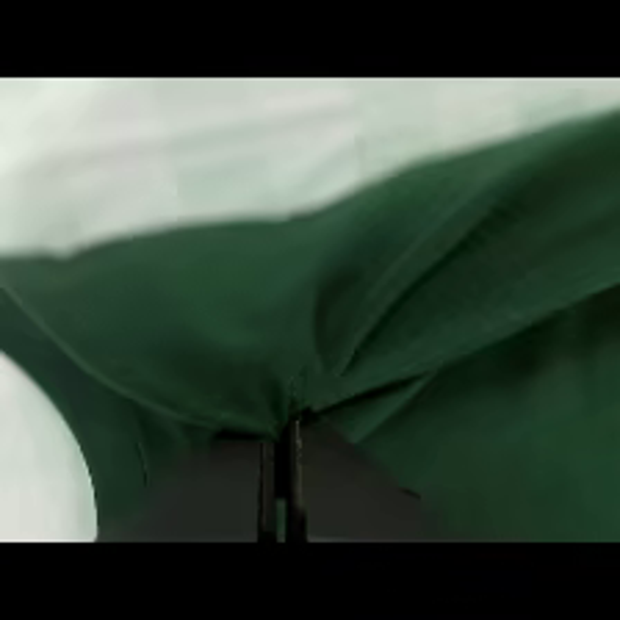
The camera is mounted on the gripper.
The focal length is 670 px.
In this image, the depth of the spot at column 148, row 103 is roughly 245 millimeters.
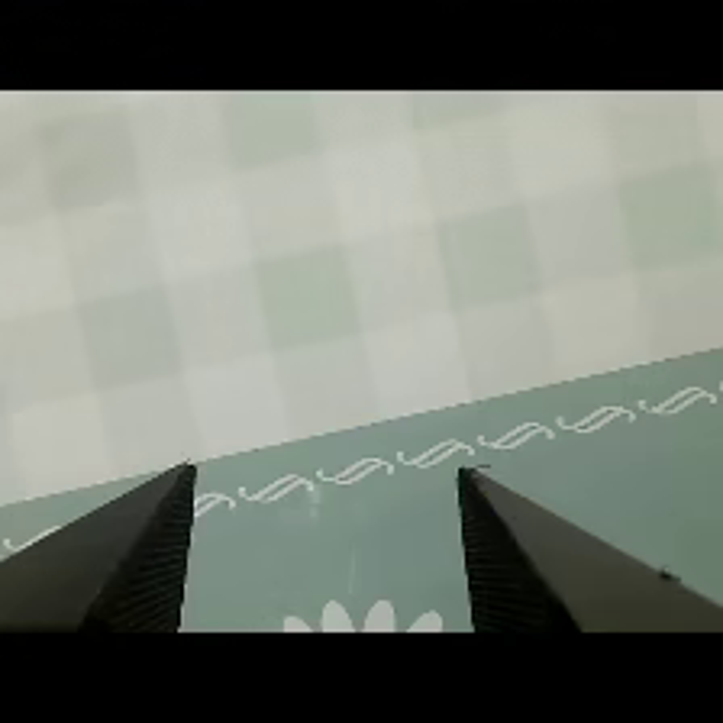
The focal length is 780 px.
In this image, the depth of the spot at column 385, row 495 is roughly 325 millimeters.
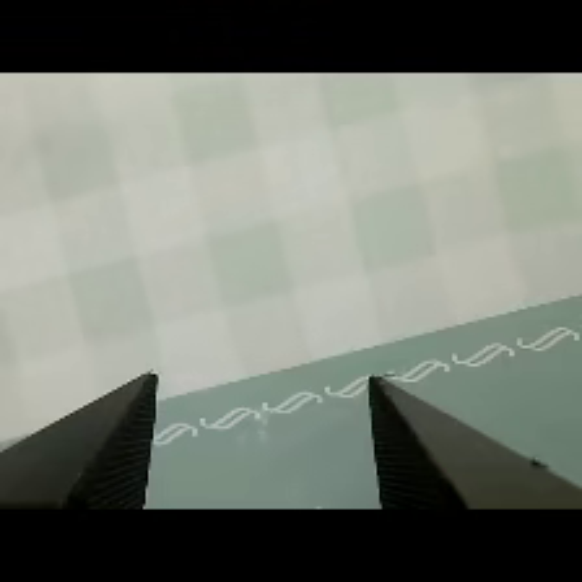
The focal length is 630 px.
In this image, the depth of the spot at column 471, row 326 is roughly 326 millimeters.
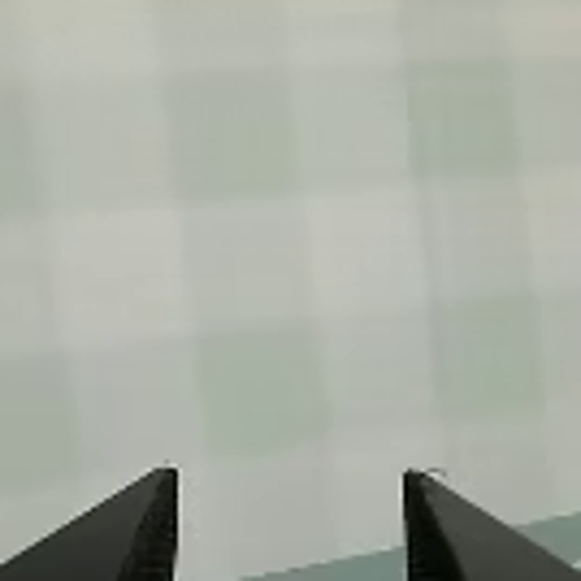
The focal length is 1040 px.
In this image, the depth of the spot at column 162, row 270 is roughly 310 millimeters.
